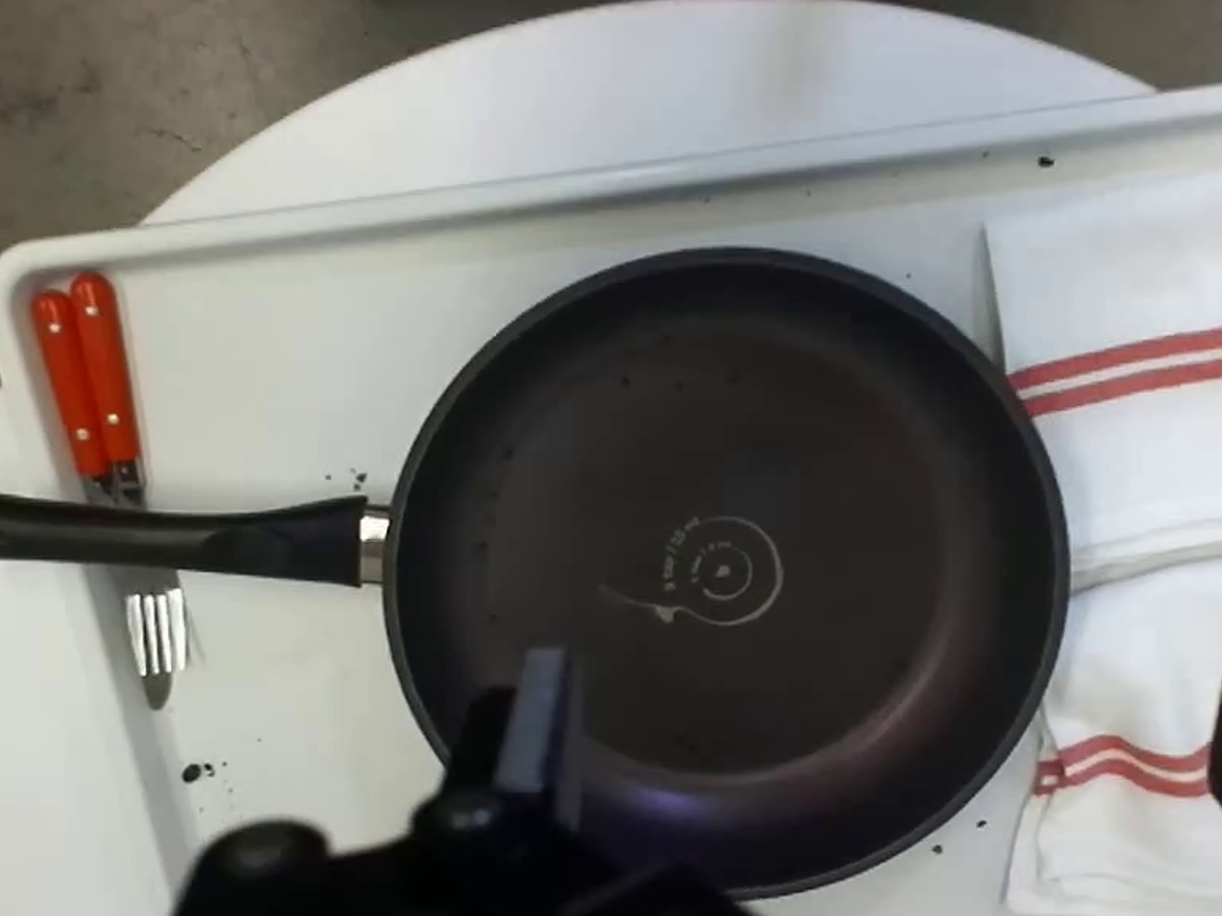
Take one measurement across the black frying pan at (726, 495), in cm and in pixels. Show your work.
Physical span: about 29.9 cm
Edges: (448, 390), (1023, 729)
Span in pixels = sqrt((1023 - 448)^2 + (729 - 390)^2) = 667 px
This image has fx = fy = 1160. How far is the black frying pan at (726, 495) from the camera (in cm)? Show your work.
Distance = focal length * physical span / span in pixels = 1160 * 29.9 / 667 = 52.0 cm
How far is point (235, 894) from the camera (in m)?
0.10
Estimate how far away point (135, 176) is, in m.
1.23
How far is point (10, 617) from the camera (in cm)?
58.9
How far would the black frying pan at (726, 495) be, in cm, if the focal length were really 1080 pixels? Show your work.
Distance = focal length * physical span / span in pixels = 1080 * 29.9 / 667 = 48.4 cm
